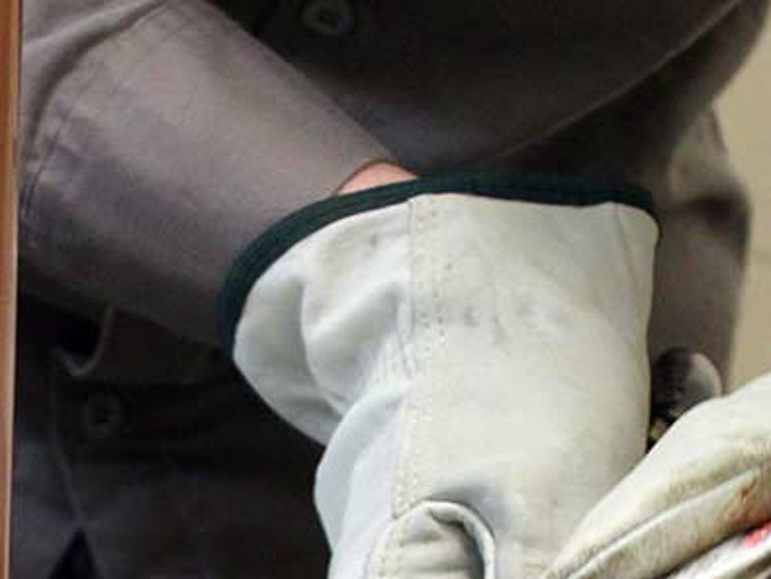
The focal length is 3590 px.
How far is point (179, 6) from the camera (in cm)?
97.6
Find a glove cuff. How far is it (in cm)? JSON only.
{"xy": [392, 196], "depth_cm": 91.2}
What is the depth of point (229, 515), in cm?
112.4
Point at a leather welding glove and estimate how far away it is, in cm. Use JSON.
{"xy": [458, 427], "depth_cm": 87.2}
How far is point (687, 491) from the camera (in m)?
0.726
